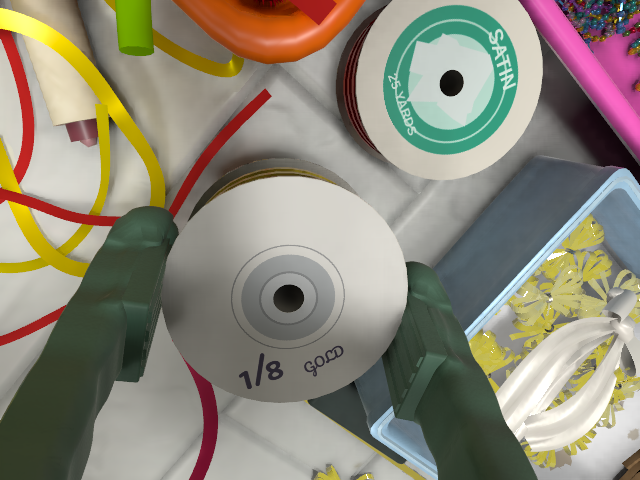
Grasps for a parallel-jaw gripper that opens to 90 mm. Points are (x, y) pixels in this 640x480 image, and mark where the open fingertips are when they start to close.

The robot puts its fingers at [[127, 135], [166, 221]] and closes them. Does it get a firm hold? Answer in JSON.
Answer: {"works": false, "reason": "slips"}

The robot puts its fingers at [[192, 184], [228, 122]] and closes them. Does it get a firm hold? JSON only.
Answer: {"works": false, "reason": "too_narrow"}

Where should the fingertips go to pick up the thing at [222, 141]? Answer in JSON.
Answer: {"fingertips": [[179, 130], [239, 176]]}

